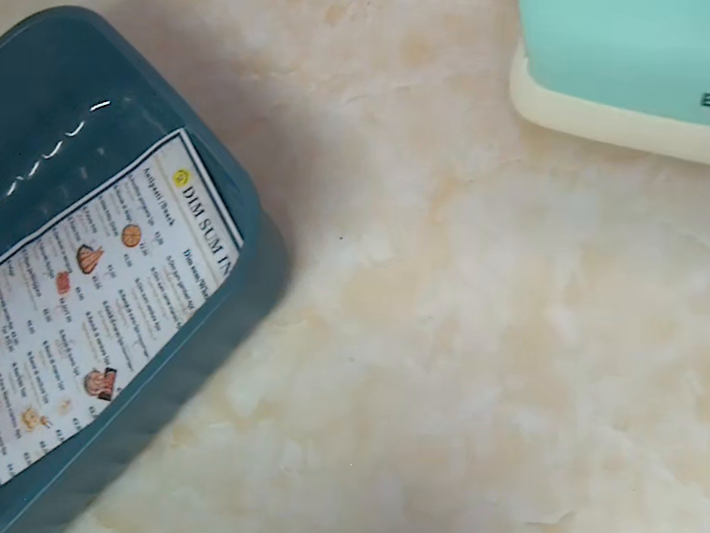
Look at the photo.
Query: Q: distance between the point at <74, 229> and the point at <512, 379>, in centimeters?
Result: 32 centimeters
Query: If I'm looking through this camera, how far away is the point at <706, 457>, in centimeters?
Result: 30 centimeters
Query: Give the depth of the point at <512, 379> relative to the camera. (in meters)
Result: 0.36 meters
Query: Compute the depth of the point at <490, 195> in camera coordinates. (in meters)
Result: 0.40 meters
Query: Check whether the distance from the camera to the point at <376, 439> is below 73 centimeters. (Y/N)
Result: Y
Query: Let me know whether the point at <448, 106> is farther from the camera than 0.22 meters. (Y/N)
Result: Y
